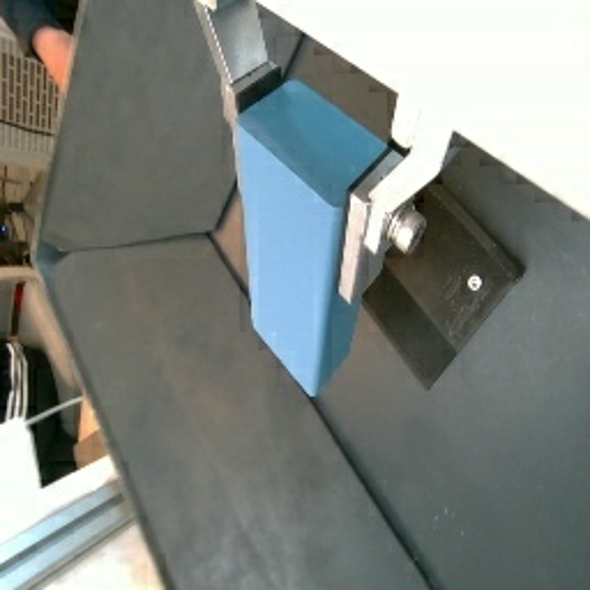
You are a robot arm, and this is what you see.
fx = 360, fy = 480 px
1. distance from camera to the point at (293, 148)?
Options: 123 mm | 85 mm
123 mm
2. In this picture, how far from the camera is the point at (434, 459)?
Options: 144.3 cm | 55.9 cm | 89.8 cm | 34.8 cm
34.8 cm
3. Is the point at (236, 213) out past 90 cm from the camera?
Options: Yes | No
No
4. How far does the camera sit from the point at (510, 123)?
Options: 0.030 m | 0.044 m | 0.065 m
0.065 m
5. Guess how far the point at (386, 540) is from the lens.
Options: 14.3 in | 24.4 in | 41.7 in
14.3 in
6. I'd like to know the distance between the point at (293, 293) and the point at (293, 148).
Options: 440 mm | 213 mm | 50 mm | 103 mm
50 mm
